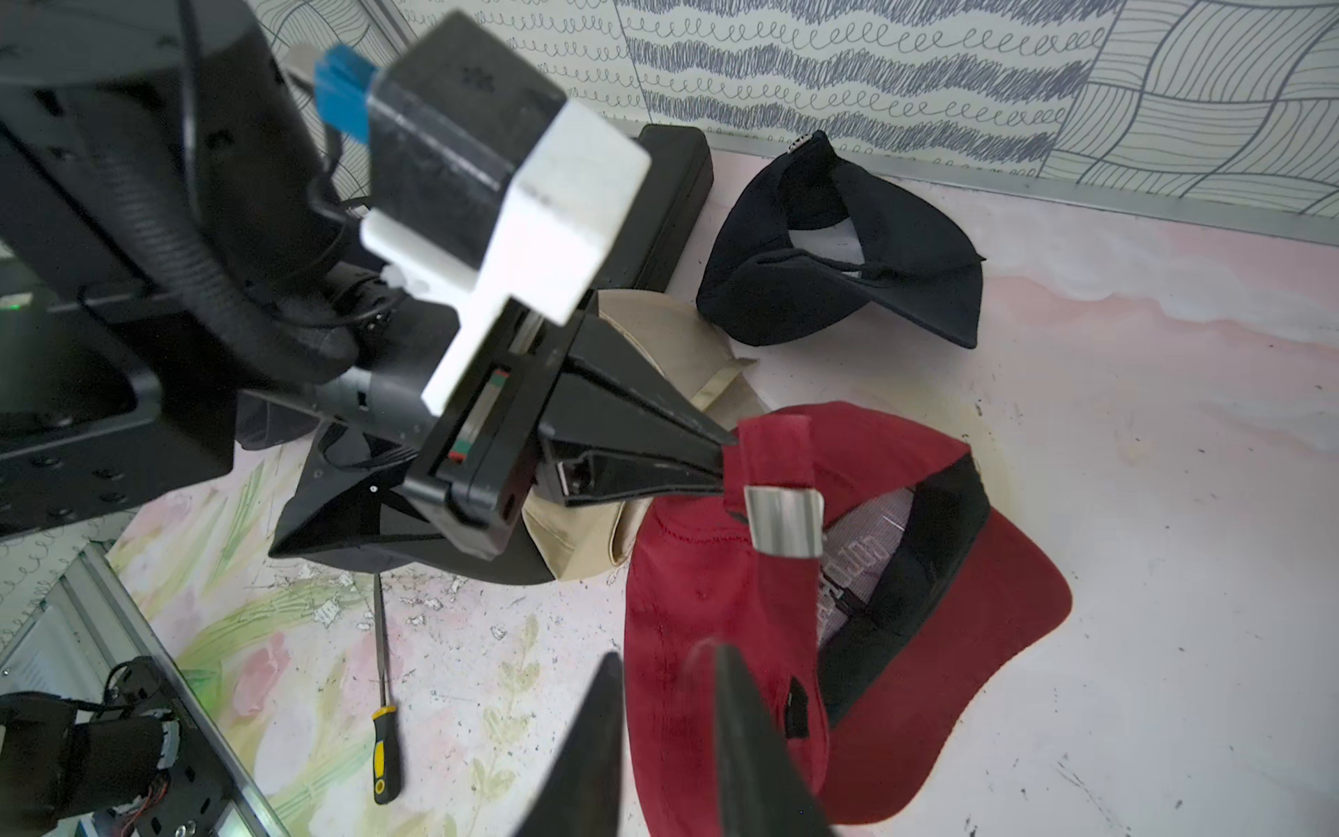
Width across the silver buckle at pixel (783,510), please. In centimetres, please.

1.9 centimeters

